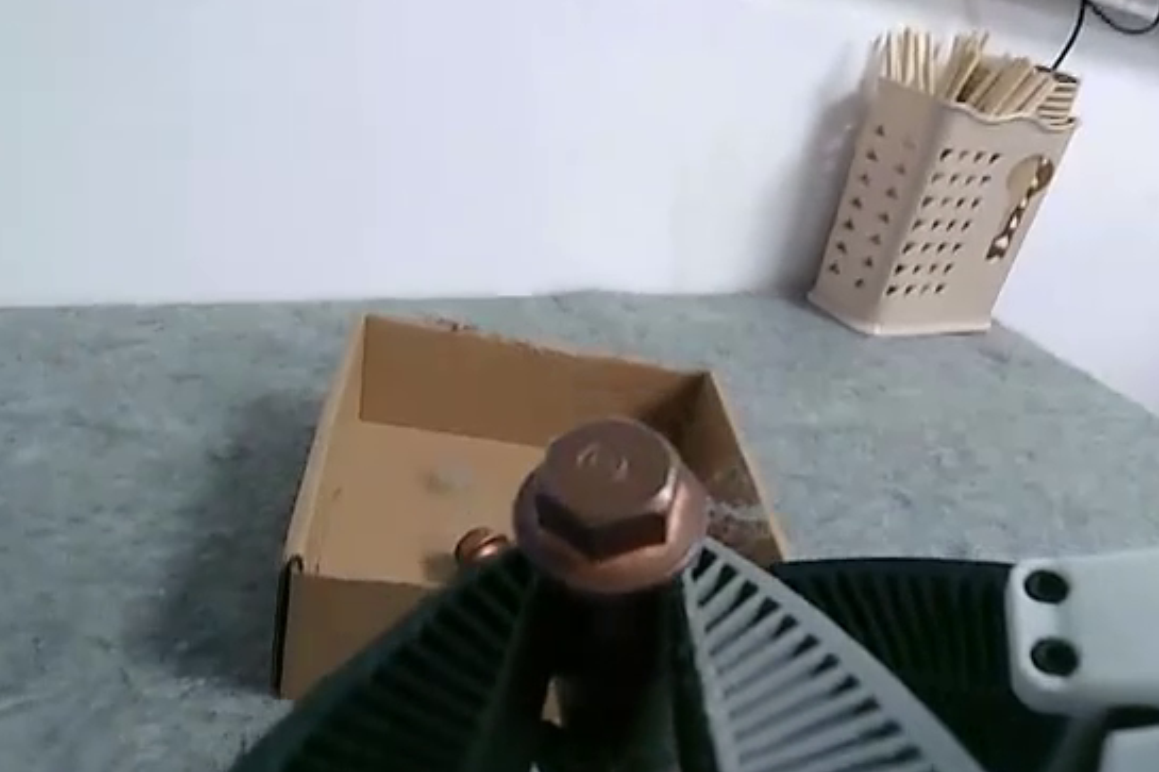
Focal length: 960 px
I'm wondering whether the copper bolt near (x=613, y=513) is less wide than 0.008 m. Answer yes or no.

No

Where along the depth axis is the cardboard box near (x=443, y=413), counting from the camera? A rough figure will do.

40 cm from the camera.

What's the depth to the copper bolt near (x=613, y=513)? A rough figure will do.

The depth is 10 cm.

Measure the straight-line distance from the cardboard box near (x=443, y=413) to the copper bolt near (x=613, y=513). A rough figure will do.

31 cm or so.

